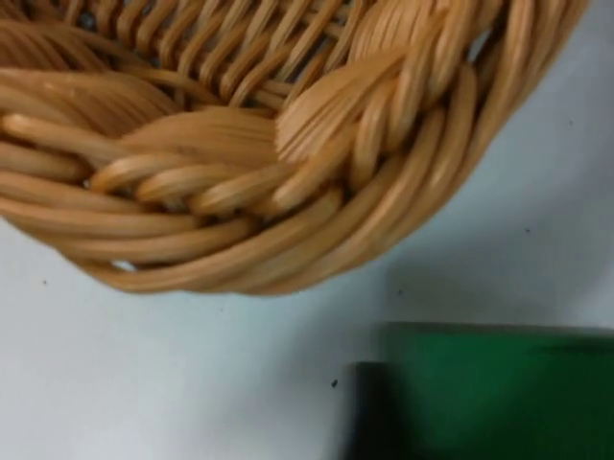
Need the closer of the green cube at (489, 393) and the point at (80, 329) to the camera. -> The green cube at (489, 393).
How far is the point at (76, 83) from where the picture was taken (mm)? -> 85 millimeters.
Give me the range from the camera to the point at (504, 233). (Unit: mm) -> 134 millimeters.
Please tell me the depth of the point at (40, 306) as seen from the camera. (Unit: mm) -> 135 millimeters.
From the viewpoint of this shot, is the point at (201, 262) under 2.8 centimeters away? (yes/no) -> No.
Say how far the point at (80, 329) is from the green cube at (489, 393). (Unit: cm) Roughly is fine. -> 9 centimeters.
